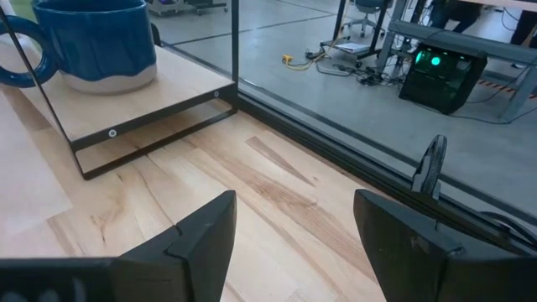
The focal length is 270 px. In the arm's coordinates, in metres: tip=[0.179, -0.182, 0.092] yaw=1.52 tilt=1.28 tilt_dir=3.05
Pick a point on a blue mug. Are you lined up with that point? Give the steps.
Blue mug: pixel (96, 42)
Where the gripper would land if lowered vertically: below the image
Gap right in the image ~ -0.185 m
Gap up in the image ~ 0.210 m
Image right, in the arm's axes = (cos(yaw), sin(yaw)) = (cos(1.52), sin(1.52)) = (0.051, 0.999)
Image up, in the arm's axes = (-sin(yaw), cos(yaw)) = (-0.999, 0.051)
Move = gap right * image right + gap up * image up = -0.185 * (0.051, 0.999) + 0.210 * (-0.999, 0.051) = (-0.219, -0.174) m
Target = tip + move = (0.179, -0.182) + (-0.219, -0.174) = (-0.040, -0.356) m
Length of the move = sqrt((-0.219)**2 + (-0.174)**2) = 0.280 m
Lined up (within 0.02 m)? 0.280 >= 0.02, so no
